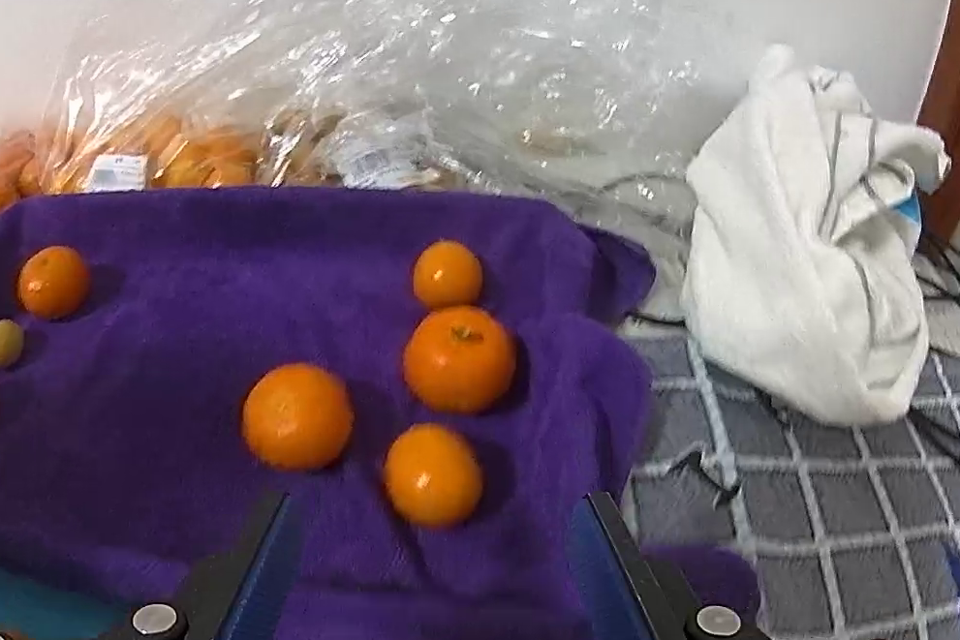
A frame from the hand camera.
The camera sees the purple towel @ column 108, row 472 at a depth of 21 centimetres.
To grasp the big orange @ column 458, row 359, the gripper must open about 4 centimetres.
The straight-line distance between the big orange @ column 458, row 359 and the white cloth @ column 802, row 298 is 14 centimetres.
